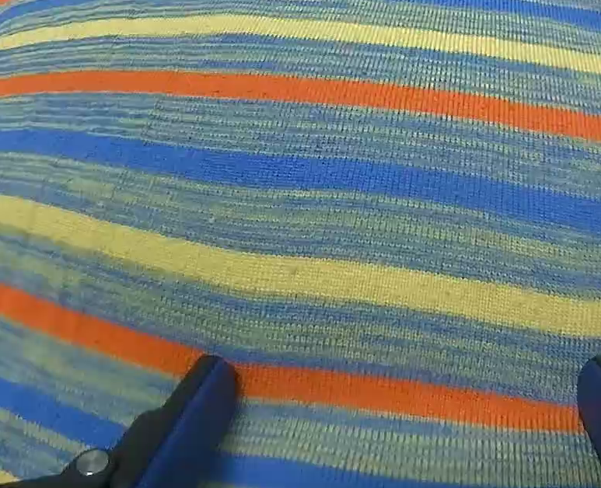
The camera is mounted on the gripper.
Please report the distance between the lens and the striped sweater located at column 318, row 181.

4.7 in

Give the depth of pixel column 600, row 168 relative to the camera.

4.2 in

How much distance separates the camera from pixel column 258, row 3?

6.3 in

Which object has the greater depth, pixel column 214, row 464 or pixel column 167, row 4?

pixel column 167, row 4

